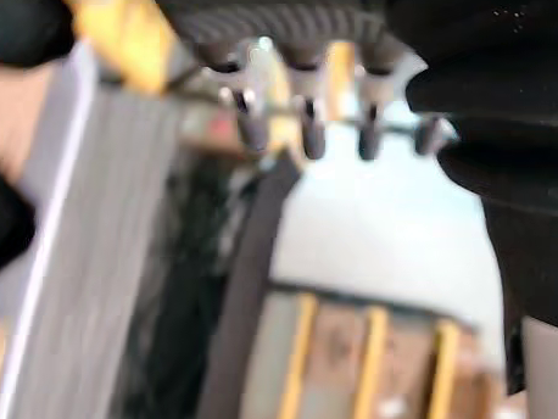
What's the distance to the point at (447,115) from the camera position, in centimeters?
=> The camera is 6.9 centimeters from the point at (447,115).
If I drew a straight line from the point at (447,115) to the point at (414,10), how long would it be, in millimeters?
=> Somewhere around 20 millimeters.
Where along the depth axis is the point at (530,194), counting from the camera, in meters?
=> Somewhere near 0.061 meters.
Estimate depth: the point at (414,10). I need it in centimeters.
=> I'd estimate 6.9 centimeters.
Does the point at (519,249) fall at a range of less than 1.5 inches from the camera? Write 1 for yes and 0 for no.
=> 0
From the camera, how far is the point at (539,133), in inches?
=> 2.4 inches.
